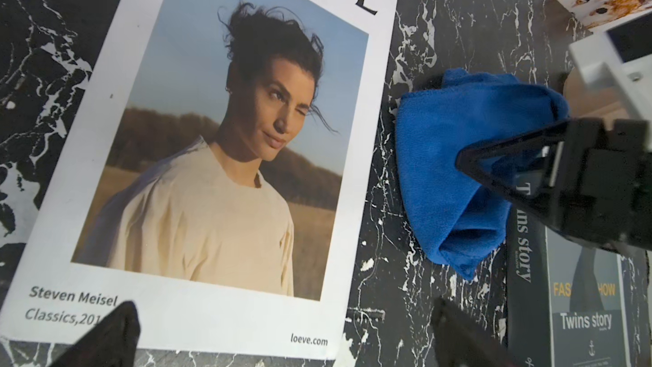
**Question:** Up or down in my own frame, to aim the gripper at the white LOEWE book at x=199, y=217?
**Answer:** down

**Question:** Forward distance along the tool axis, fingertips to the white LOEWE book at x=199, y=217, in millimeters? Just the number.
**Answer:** 92

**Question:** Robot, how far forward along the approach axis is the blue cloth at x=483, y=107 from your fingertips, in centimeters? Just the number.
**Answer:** 17.3

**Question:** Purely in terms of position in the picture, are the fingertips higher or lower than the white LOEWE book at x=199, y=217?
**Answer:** lower

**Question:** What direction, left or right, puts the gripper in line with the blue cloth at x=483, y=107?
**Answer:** right

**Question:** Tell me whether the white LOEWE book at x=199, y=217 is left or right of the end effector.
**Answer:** left

